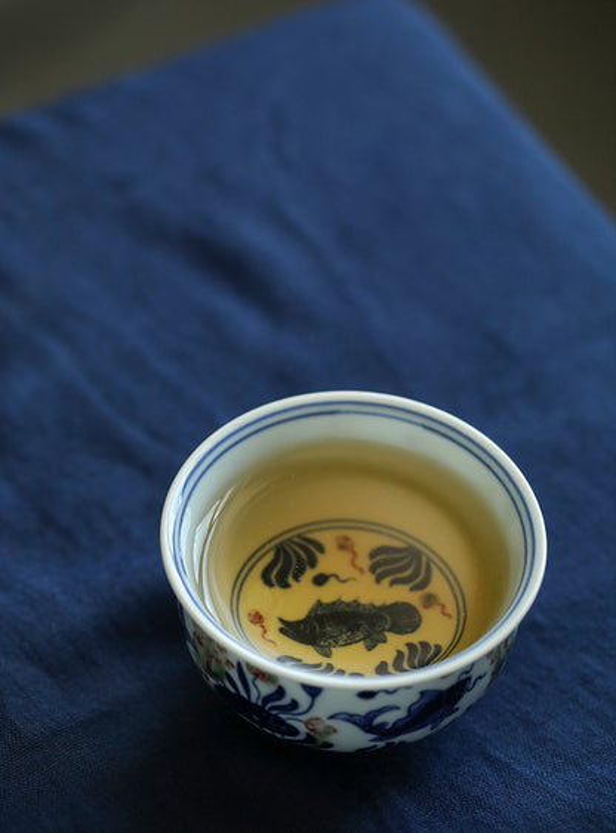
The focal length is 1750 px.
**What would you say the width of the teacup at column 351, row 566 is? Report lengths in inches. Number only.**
2.7

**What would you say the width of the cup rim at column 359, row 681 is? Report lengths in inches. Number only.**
2.6

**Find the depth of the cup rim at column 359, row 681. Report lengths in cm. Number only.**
29.5

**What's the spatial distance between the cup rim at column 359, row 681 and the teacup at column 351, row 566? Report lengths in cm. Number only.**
4.6

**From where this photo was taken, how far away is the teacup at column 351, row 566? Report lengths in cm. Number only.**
33.9

